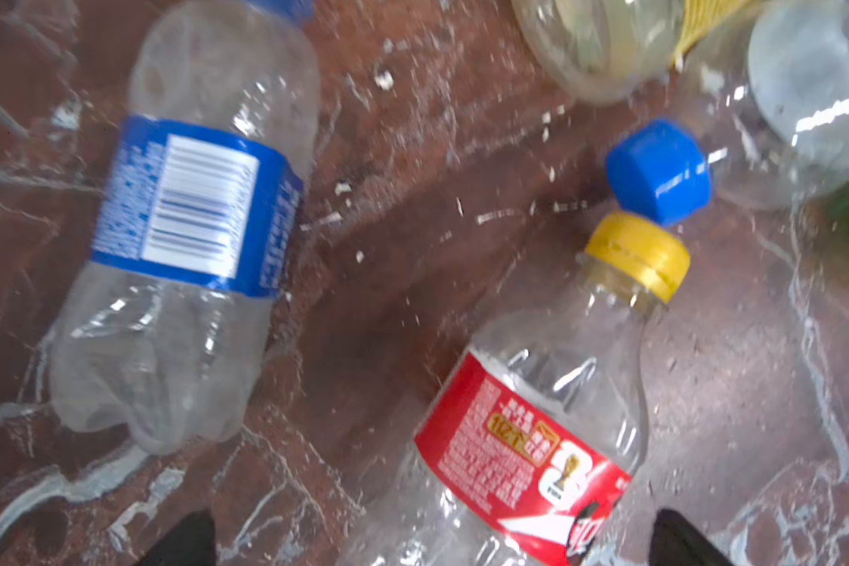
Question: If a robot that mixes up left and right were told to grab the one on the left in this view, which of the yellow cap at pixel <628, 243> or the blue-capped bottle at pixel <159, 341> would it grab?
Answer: the yellow cap

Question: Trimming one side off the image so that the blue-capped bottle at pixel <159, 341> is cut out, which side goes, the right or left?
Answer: left

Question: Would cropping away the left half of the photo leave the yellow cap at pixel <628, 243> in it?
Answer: yes

